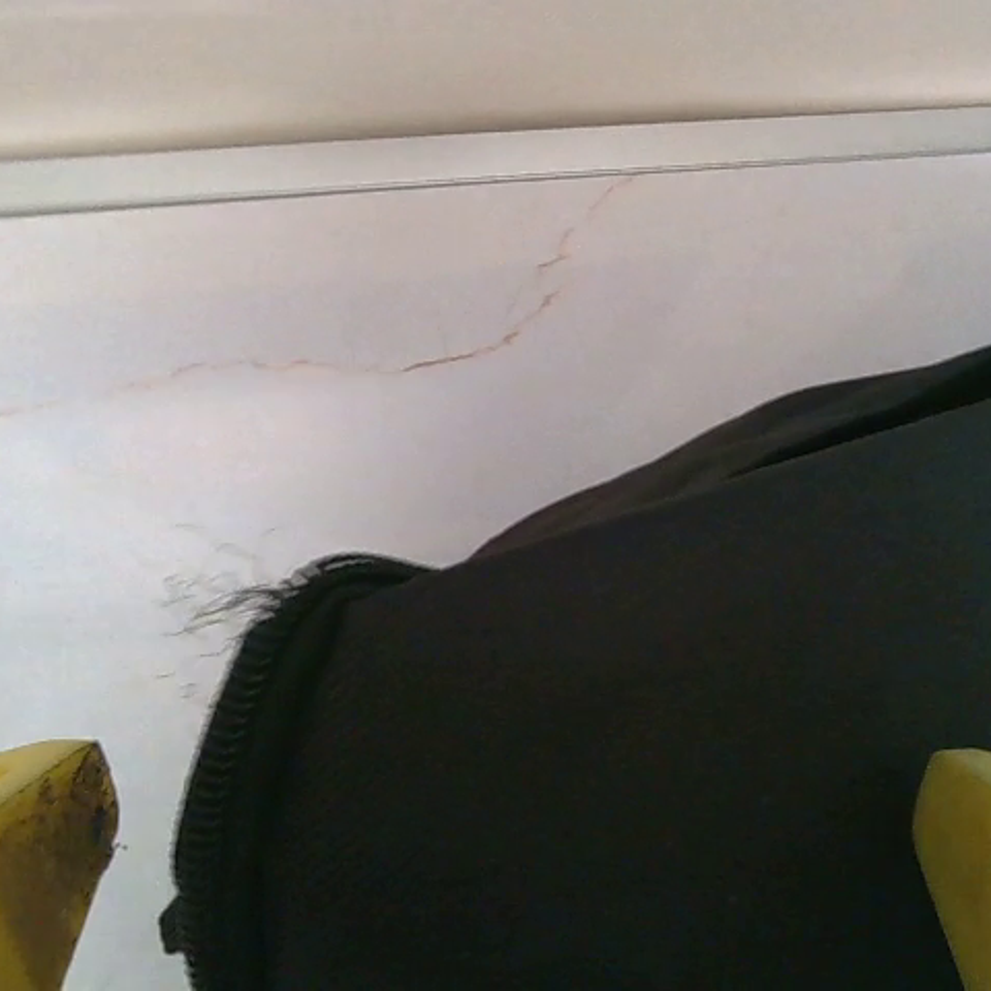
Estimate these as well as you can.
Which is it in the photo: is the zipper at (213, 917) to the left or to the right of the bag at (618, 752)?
left

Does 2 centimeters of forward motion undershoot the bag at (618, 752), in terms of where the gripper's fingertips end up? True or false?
false

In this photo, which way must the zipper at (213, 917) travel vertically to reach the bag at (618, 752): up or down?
up

